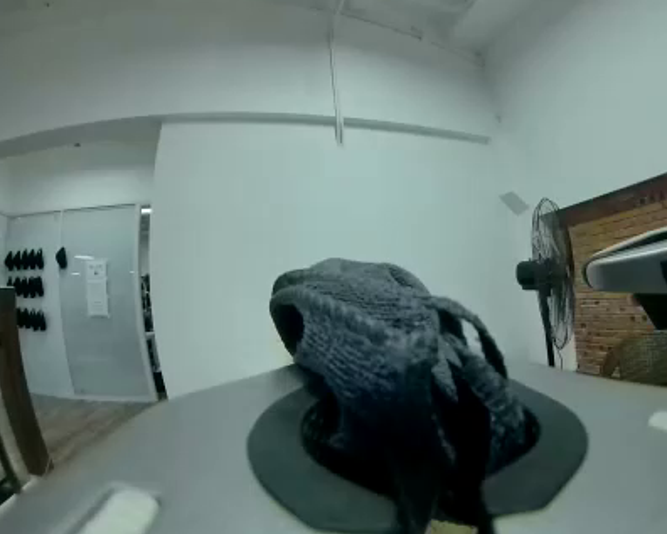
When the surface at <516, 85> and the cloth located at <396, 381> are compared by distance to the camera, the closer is the cloth located at <396, 381>.
